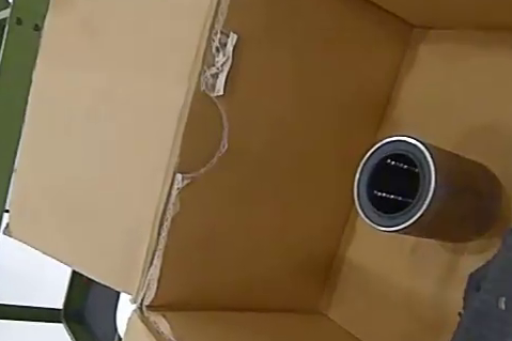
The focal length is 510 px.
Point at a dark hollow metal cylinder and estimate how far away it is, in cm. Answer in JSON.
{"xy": [430, 182], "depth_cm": 25.2}
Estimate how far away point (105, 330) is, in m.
1.14
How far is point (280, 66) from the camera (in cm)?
30.5
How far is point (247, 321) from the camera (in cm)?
33.7
